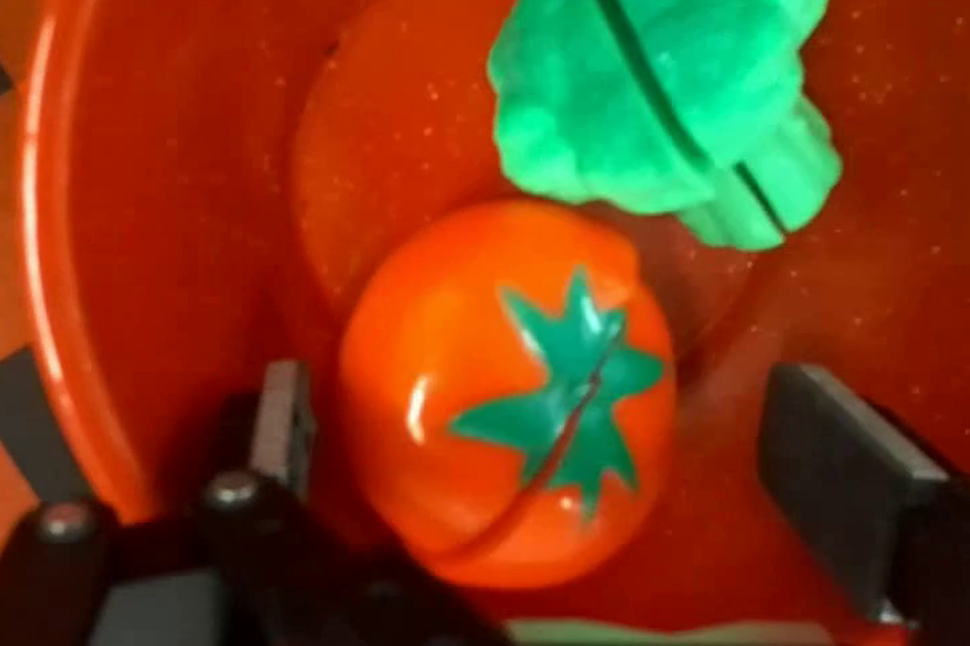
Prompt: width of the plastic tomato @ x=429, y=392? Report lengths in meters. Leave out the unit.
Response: 0.055

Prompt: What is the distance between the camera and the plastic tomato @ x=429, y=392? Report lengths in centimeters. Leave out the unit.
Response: 15.5

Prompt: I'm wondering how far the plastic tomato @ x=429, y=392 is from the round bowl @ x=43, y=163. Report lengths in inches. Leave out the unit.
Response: 2.6

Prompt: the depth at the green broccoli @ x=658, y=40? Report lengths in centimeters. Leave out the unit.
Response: 13.1

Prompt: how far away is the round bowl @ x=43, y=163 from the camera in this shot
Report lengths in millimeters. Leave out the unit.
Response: 140

